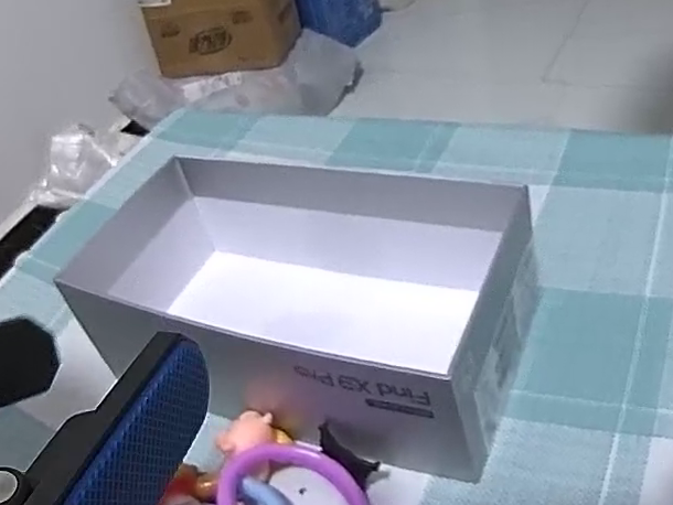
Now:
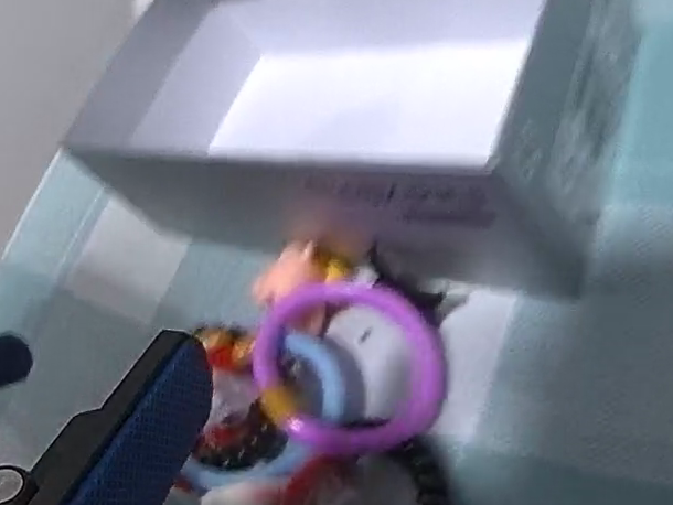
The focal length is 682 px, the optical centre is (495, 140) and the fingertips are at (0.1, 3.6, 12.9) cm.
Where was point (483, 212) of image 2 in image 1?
[429, 408]
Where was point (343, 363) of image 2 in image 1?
out of view
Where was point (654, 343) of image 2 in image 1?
out of view
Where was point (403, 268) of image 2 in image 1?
[342, 444]
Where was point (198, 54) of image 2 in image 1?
[173, 233]
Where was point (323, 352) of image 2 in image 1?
[272, 495]
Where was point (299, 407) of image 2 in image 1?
out of view
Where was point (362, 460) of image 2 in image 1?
out of view
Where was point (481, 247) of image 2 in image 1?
[407, 437]
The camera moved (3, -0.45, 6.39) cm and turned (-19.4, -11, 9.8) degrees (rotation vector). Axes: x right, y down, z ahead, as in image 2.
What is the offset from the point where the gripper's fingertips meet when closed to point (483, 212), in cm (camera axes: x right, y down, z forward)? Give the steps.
Same point in image 1: (429, 408)
Lens distortion: significant, but it mostly cancels in the depth
With the camera's turn undone = (429, 408) rotated by (19.4, 11, -9.8) degrees = (586, 161)
Disparity in x = 586 - 483 = 103 px
Pixels from centre = 586 - 495 = 91 px
Depth = (focal length · move right - pixels from centre · move ahead) / disparity = (682 · 3 - 91 · 6.39) / 103 = (2046 - 581.49) / 103 = 1464.51 / 103 = 14.2 cm
Right of the camera = (x - centre x) · depth / focal length = (483 - 495) · 14.2 / 682 = -0.2 cm
Down from the camera = (y - centre y) · depth / focal length = (212 - 140) · 14.2 / 682 = 1.5 cm
Offset = (right, down, depth) - fingertips = (-0.2, 1.5, 14.2) - (0.1, 3.6, 12.9) = (-0.3, -2.1, 1.3) cm
If I closed now, would that point be between the fingertips? no
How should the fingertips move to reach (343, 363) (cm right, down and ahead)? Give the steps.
Same point in image 1: out of view, so can't triangulate
Estimated depth ≈ 17.9 cm
Right of the camera ≈ -4.2 cm
Down from the camera ≈ 6.2 cm
Offset = (right, down, depth) - fingertips = (-4.2, 6.2, 17.9) - (0.1, 3.6, 12.9) = (-4.3, 2.6, 5.0) cm
If I closed now, would that point be between the fingertips? no
